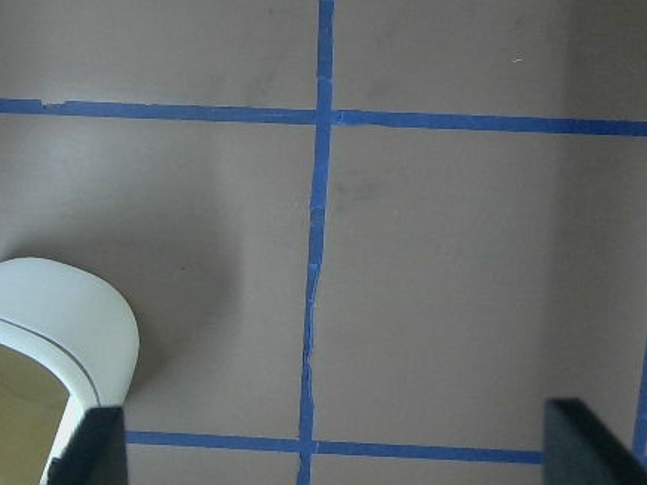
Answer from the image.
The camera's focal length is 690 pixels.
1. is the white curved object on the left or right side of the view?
left
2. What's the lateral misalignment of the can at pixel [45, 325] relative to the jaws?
left by 13.9 cm
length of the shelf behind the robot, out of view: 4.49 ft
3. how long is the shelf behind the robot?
the shelf behind the robot is 4.49 ft long.
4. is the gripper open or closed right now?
the gripper is open, with its two fingers far apart.
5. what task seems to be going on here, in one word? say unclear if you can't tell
unclear
